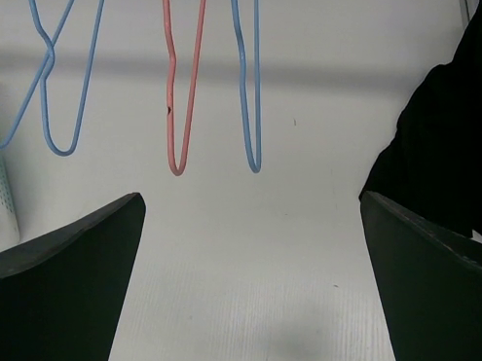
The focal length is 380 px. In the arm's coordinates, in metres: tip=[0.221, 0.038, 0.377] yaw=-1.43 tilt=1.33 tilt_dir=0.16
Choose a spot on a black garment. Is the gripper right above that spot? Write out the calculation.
Black garment: pixel (468, 157)
Going straight down, the gripper lands at: (287, 296)
Error right in the picture ≈ 0.236 m
Error up in the picture ≈ 0.154 m
Picture right, in the arm's axes = (cos(yaw), sin(yaw)) = (cos(-1.43), sin(-1.43)) = (0.140, -0.990)
Picture up, in the arm's axes = (-sin(yaw), cos(yaw)) = (0.990, 0.140)
Move = error right × picture right + error up × picture up = 0.236 × (0.140, -0.990) + 0.154 × (0.990, 0.140) = (0.185, -0.212) m
New position = tip + move = (0.221, 0.038) + (0.185, -0.212) = (0.406, -0.174) m
Length of the move = √(0.185² + (-0.212)²) = 0.281 m
Lined up (within 0.02 m)? 0.281 ≥ 0.02, so no
